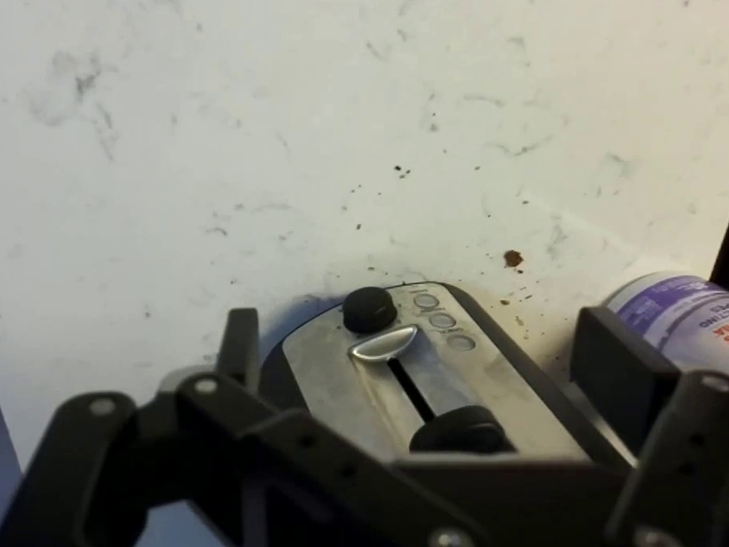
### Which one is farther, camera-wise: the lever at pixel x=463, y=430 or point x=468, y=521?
The lever at pixel x=463, y=430

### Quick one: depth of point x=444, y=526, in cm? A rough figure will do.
Approx. 7 cm

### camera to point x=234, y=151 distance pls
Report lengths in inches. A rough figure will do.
Approx. 12 in

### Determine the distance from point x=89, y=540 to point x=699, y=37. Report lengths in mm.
Approx. 402 mm

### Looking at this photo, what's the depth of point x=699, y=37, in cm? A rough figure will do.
Approx. 36 cm

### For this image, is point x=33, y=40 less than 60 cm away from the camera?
Yes

